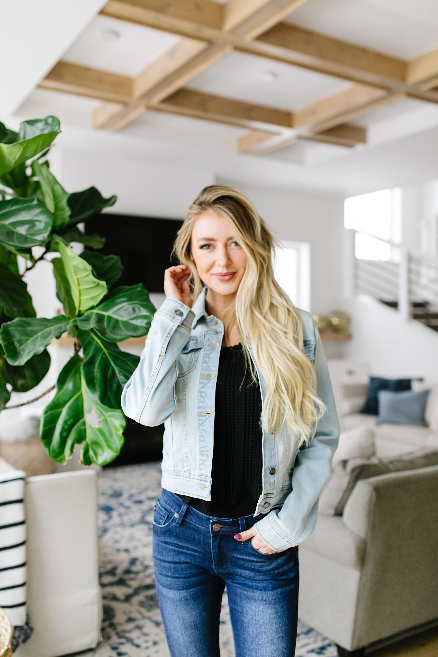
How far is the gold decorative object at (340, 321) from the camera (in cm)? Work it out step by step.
Endpoints: (328, 319), (350, 319)
True size ≈ 27.1 cm
Apparent size = 350 - 328 = 22 px
Focal length ≈ 570 px
Depth = focal length * true size / apparent size = 570 * 27.1 / 22 = 702.1 cm
